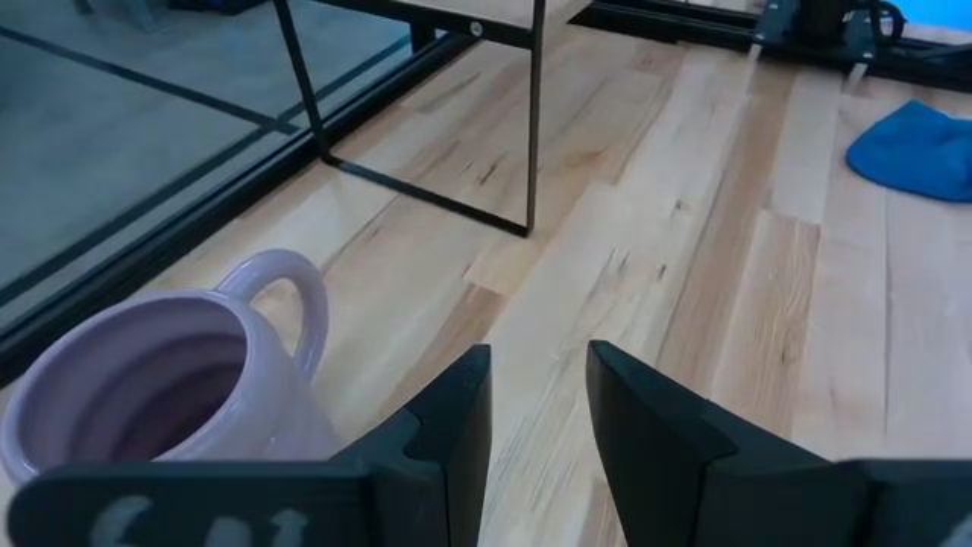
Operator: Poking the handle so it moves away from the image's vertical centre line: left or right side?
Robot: right
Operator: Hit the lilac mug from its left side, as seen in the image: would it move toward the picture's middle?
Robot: yes
